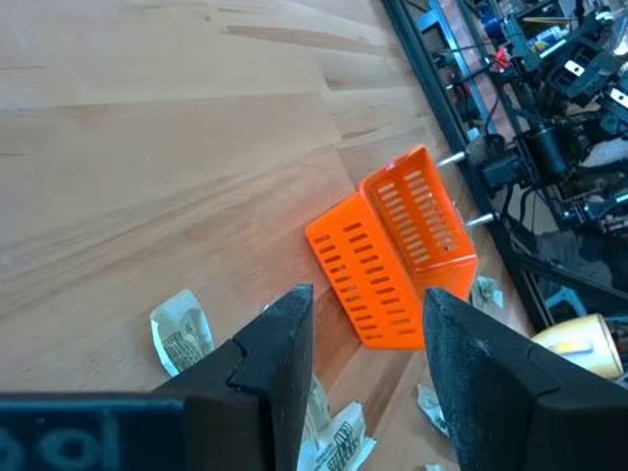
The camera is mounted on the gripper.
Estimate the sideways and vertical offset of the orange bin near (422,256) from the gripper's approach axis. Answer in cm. Move 6.7 cm to the right and 9.5 cm down.
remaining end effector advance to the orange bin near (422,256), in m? 0.261 m in the pointing direction.
